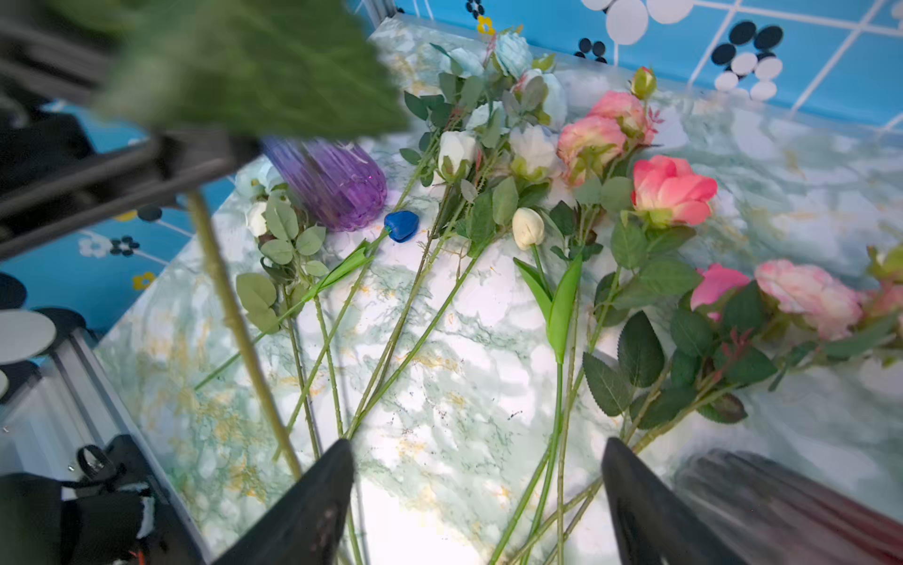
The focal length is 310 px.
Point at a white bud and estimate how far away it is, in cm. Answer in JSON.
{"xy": [528, 228], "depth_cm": 34.8}
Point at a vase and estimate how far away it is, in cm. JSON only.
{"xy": [336, 181], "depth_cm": 37.1}
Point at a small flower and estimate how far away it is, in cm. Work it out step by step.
Location: (672, 193)
Endpoints: (673, 224), (676, 158)
Apparent size = sqrt((676 - 673)^2 + (224 - 158)^2) = 66 px
Real size ≈ 6.2 cm
Depth = focal length * real size / apparent size = 310 * 6.2 / 66 = 29.1 cm
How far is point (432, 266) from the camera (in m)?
0.387
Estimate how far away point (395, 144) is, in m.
0.481
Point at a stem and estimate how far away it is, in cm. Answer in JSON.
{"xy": [556, 426], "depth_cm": 29.3}
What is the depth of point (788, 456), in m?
0.260
